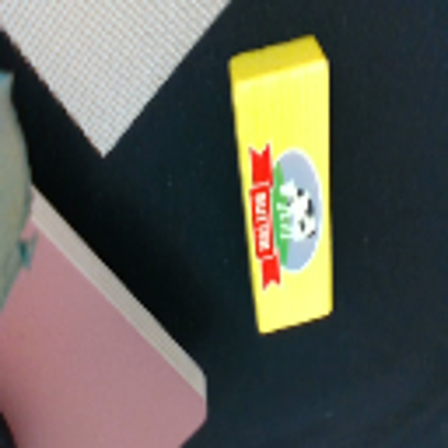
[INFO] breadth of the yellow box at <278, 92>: 1.2 in
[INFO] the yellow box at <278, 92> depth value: 5.5 in
